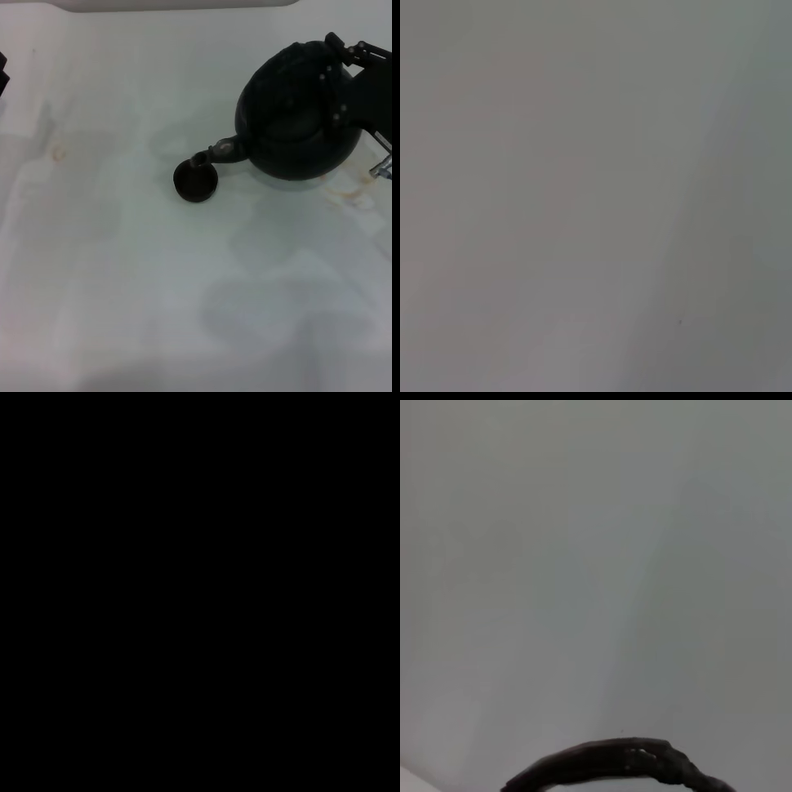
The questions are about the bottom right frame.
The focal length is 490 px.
<question>What's the distance from my viewpoint to the surface at (501,509), in centimetres? Tell me briefly.</question>
<answer>Roughly 60.7 cm from the viewpoint.</answer>
<question>What's the camera depth reading for the surface at (663,580), in centimetres? Tell me briefly.</question>
<answer>49.6 cm, roughly.</answer>
<question>depth from camera for the surface at (720,501)
In centimetres, please. Tell me briefly.</question>
<answer>Its depth is about 47.2 cm.</answer>
<question>What's the distance from my viewpoint to the surface at (588,468), in centimetres? Tell me briefly.</question>
<answer>The depth is 55.0 cm.</answer>
<question>What distance separates the surface at (468,713) from the camera, in centimetres? Tell me briefly.</question>
<answer>Somewhere near 61.5 cm.</answer>
